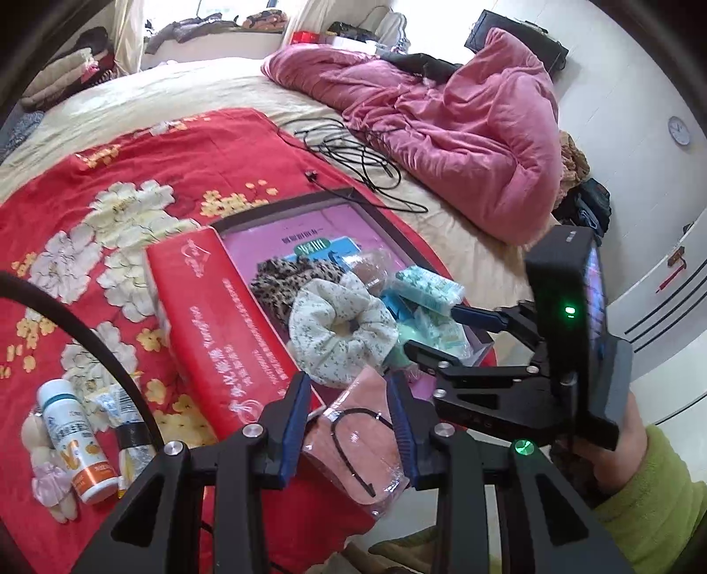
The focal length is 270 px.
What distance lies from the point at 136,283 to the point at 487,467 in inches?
12.88

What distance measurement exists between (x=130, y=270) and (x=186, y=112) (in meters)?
0.556

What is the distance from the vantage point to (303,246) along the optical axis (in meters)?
0.329

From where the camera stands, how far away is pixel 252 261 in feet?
0.961

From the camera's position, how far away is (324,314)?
0.215 meters

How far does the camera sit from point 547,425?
0.102 meters

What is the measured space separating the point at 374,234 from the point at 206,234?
0.244m

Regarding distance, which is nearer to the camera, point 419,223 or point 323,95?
point 419,223

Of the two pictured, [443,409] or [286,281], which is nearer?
[443,409]

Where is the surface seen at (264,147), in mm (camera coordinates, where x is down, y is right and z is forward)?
(-316, -169, 443)

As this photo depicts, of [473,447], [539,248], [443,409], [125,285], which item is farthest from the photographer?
[125,285]

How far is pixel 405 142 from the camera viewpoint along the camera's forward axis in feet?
1.682

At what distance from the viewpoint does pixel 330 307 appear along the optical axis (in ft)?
0.731

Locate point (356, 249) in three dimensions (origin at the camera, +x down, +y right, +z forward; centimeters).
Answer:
(-7.9, 0.7, 35.5)

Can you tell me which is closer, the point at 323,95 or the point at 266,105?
the point at 266,105

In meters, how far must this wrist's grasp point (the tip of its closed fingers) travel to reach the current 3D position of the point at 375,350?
0.101

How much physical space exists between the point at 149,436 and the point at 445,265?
0.435 metres

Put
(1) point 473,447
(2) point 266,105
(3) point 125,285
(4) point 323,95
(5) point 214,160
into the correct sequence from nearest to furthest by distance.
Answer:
(1) point 473,447, (3) point 125,285, (5) point 214,160, (2) point 266,105, (4) point 323,95

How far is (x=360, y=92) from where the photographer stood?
60.5 centimetres

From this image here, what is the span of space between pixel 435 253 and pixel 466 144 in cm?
27.3

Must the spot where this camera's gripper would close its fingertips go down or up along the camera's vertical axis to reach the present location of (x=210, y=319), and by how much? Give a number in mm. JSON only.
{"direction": "up", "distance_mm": 28}

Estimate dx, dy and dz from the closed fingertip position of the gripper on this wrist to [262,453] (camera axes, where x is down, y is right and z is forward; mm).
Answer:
(11, -28, -56)

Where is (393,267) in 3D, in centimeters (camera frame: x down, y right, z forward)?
(-5.3, 5.6, 34.8)

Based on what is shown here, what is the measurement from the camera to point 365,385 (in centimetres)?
21.3

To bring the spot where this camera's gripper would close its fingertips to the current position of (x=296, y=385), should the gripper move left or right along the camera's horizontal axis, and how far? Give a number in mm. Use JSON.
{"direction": "left", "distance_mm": 23}

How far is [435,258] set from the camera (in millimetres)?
383

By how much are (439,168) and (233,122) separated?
45.8 centimetres
